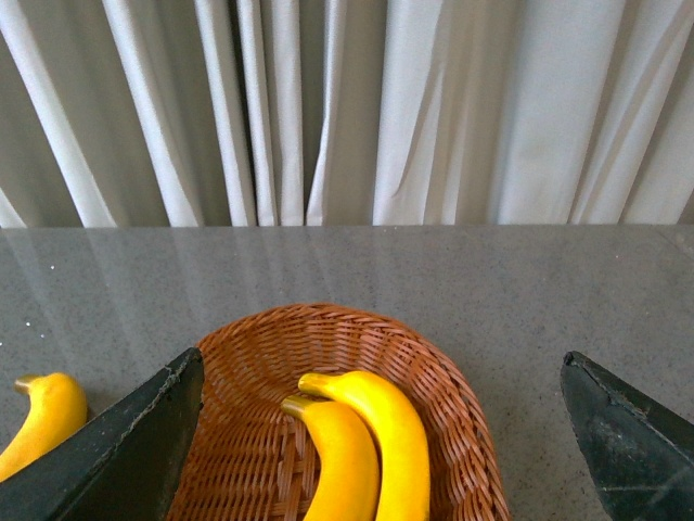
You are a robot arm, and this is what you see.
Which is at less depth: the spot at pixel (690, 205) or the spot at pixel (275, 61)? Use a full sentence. Comparing the spot at pixel (690, 205) and the spot at pixel (275, 61), the smaller distance from the camera belongs to the spot at pixel (275, 61).
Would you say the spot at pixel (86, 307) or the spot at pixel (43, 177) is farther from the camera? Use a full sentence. Of the spot at pixel (86, 307) and the spot at pixel (43, 177), the one sitting further away is the spot at pixel (43, 177).
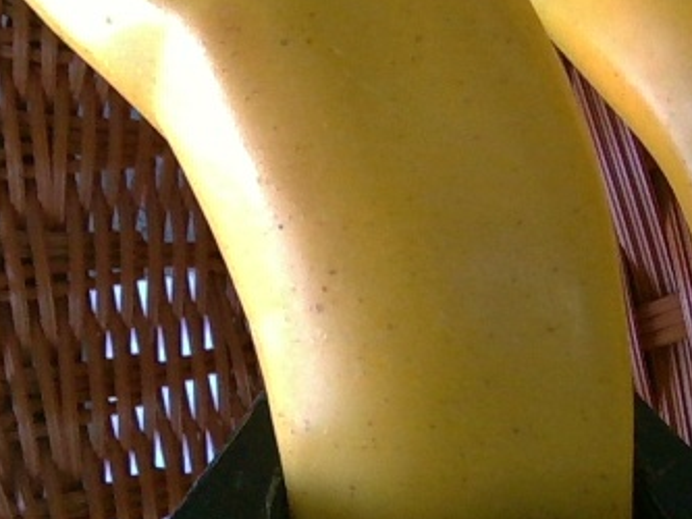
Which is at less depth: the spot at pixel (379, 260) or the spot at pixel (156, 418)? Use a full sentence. Comparing the spot at pixel (379, 260) and the spot at pixel (156, 418), the smaller distance from the camera belongs to the spot at pixel (379, 260).
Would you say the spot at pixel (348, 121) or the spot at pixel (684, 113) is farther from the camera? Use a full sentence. Of the spot at pixel (348, 121) and the spot at pixel (684, 113), the one sitting further away is the spot at pixel (684, 113).
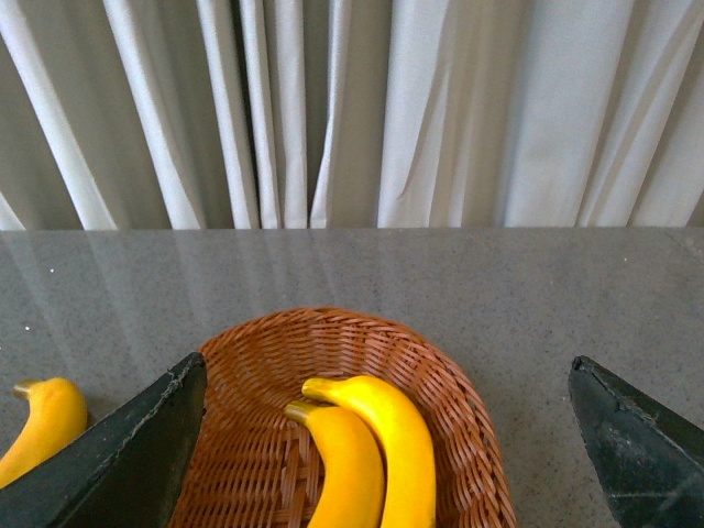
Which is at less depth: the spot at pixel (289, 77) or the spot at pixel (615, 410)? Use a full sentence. Comparing the spot at pixel (289, 77) and the spot at pixel (615, 410), the smaller distance from the camera belongs to the spot at pixel (615, 410).
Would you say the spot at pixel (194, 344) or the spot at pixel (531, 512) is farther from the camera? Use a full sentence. Of the spot at pixel (194, 344) and the spot at pixel (531, 512), the one sitting further away is the spot at pixel (194, 344).
